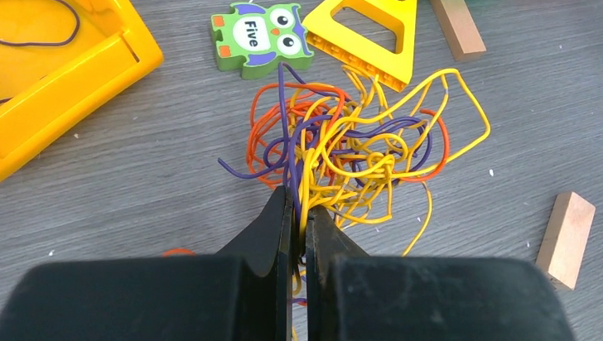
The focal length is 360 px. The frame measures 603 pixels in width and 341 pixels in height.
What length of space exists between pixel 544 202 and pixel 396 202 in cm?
13.5

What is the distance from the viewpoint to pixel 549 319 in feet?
0.102

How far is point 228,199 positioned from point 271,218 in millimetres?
133

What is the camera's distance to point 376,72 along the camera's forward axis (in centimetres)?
28.2

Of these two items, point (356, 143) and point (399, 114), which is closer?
point (356, 143)

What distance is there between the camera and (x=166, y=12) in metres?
0.266

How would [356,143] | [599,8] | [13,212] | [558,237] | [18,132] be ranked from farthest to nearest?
[599,8]
[558,237]
[13,212]
[18,132]
[356,143]

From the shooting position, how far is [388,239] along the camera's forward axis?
254 millimetres

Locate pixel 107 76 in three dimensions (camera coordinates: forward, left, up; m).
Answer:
(0.208, 0.113, 0.055)

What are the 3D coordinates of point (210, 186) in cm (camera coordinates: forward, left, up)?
(23.8, 6.0, -1.1)

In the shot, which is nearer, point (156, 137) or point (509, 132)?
point (156, 137)

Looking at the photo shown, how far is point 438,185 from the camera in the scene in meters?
0.275

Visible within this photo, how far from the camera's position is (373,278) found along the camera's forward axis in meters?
0.035

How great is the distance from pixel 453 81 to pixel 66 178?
0.987ft

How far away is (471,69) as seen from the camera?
1.029 feet

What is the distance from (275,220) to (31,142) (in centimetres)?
16.4

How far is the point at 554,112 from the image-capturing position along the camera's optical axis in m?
0.321

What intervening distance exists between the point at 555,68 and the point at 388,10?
0.600 ft

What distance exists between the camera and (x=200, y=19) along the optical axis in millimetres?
270

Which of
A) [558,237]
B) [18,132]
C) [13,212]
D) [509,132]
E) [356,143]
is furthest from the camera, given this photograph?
[509,132]

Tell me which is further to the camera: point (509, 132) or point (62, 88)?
point (509, 132)

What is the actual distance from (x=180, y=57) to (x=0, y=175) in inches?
5.12

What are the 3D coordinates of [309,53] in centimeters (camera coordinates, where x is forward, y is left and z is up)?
(26.1, -0.6, 8.6)
